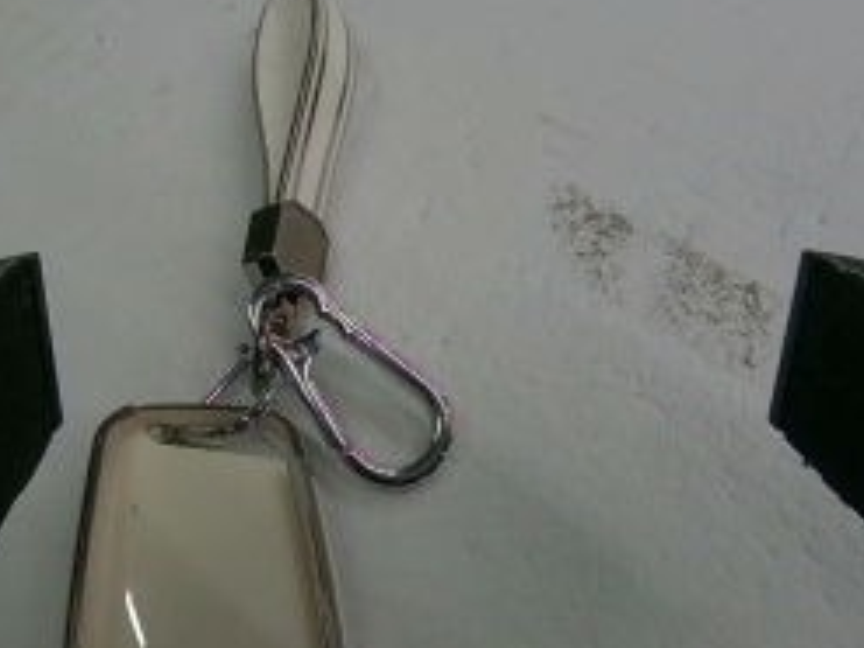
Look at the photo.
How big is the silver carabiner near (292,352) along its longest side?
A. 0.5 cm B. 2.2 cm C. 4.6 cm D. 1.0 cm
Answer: C
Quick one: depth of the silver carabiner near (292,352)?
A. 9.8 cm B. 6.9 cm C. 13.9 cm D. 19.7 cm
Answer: C
